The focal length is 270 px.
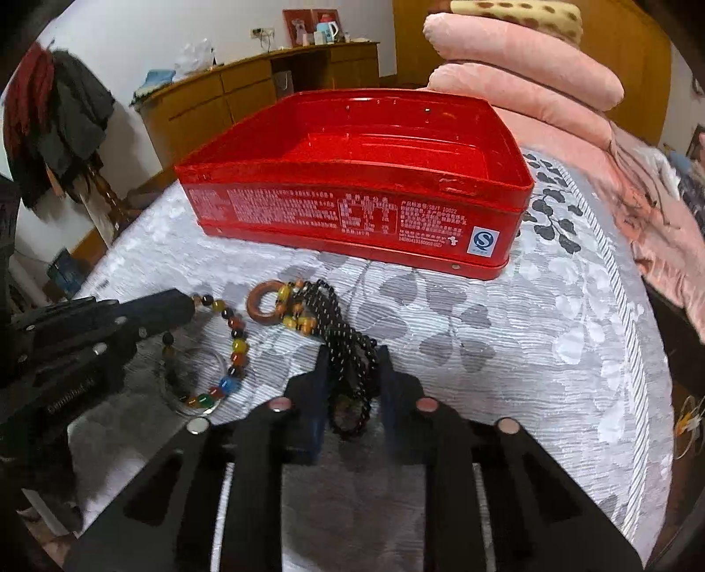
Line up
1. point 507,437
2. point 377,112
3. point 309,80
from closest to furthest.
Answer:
point 507,437 → point 377,112 → point 309,80

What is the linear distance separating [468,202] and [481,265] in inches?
1.74

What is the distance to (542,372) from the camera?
11.4 centimetres

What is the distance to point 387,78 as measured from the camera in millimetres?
2785

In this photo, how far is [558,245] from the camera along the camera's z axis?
17.0 centimetres

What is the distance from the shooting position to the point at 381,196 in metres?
0.135

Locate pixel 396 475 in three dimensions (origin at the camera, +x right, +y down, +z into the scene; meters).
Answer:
(0.018, 0.081, 0.096)

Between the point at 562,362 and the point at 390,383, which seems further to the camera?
the point at 562,362

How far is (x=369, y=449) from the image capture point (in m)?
0.105

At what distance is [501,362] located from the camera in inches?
4.82

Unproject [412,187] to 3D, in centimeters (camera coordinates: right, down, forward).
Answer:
(2.9, -5.0, 12.5)

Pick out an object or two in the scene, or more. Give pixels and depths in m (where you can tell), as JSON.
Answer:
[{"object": "bedspread", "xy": [507, 352], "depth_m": 0.125}, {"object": "black bead necklace", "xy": [339, 335]}, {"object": "brown wooden ring", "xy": [265, 304]}, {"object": "open red tin", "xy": [353, 220], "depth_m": 0.153}, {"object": "yellow-brown bead bracelet", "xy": [293, 317]}]

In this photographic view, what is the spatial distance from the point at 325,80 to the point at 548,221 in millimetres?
2253

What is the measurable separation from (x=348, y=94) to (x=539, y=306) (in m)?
0.312

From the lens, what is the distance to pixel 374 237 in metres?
0.158

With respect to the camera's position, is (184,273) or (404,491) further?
(184,273)

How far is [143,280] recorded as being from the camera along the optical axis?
0.605ft

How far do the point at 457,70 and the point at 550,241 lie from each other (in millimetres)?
779
